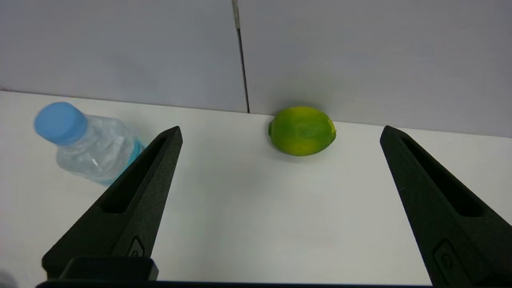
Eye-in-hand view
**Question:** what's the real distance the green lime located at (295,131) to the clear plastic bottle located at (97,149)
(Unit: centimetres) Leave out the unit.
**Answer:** 20.8

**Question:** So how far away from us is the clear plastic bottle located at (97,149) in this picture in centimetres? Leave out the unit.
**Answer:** 22.7

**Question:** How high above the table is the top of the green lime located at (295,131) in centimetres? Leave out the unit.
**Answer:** 6.4

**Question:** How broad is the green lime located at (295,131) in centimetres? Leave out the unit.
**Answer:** 8.6

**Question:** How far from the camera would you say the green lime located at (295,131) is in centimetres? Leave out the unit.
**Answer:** 31.6

